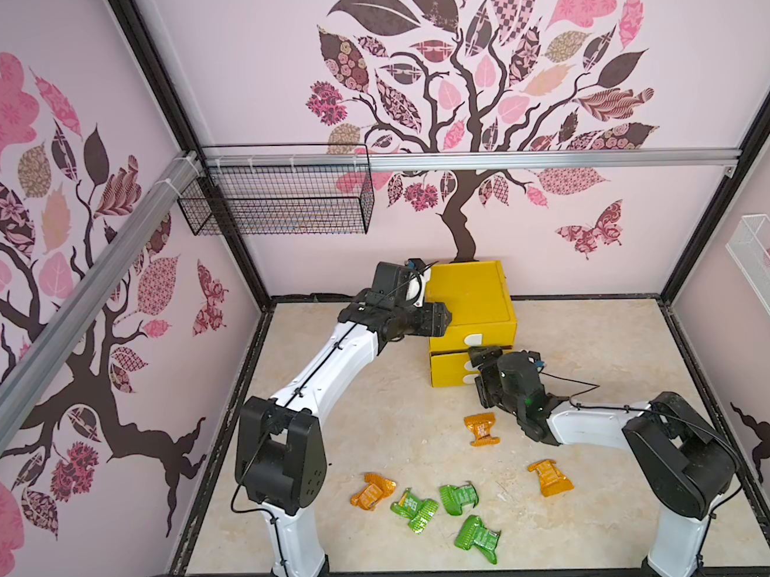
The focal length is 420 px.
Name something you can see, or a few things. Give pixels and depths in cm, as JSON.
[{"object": "black wire basket", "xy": [235, 190], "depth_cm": 107.0}]
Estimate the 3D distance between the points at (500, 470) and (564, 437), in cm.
26.8
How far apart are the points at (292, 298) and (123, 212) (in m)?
0.546
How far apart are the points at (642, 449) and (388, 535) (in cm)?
53.8
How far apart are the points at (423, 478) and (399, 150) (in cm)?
72.9
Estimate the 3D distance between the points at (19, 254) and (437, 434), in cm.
75.3
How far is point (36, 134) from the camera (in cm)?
58.2
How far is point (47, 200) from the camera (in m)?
0.593
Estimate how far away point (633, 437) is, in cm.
51.5
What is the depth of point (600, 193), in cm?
103.1
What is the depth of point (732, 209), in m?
1.012
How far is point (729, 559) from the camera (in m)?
0.802
